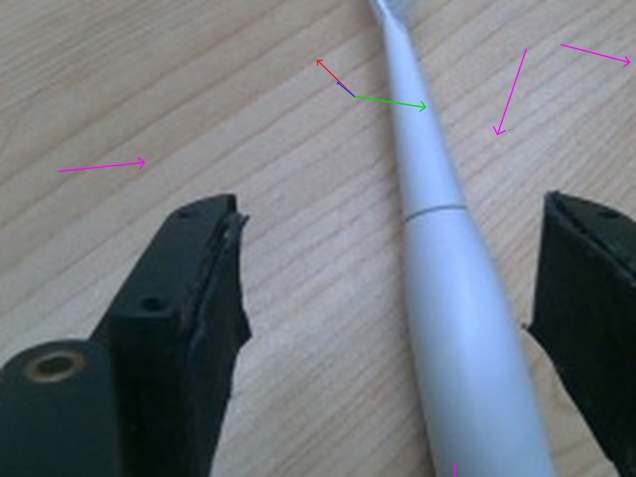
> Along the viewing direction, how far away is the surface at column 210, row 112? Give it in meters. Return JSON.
{"answer_m": 0.183}
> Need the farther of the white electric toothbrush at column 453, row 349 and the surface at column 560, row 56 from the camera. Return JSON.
{"answer": "surface at column 560, row 56"}
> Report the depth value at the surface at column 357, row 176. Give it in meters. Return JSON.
{"answer_m": 0.178}
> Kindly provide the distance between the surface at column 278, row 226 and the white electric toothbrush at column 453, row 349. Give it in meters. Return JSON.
{"answer_m": 0.055}
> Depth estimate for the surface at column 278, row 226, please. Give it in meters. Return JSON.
{"answer_m": 0.174}
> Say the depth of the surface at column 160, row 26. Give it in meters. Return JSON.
{"answer_m": 0.191}
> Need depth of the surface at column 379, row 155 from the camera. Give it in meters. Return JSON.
{"answer_m": 0.180}
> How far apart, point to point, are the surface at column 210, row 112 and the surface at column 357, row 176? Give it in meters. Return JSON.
{"answer_m": 0.044}
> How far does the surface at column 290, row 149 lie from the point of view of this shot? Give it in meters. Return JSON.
{"answer_m": 0.180}
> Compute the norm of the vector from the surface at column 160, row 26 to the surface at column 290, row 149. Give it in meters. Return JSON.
{"answer_m": 0.054}
